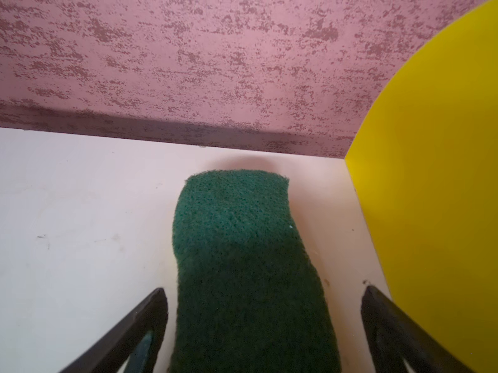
gripper translation to the dark green sponge at 241,241 (millimetres): 9 to the left, then 15 up, then 20 forward
